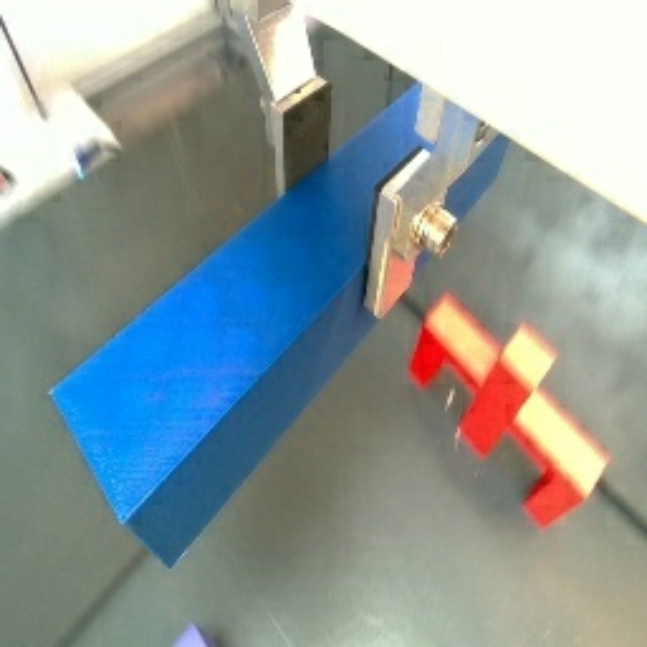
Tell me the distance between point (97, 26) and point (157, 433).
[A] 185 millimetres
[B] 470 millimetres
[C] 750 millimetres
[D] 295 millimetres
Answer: C
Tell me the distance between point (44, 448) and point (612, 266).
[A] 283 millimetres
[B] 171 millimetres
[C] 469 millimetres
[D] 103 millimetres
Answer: C
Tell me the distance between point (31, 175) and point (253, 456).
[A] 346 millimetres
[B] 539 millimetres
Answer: A
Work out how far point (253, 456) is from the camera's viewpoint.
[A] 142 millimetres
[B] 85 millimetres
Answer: A
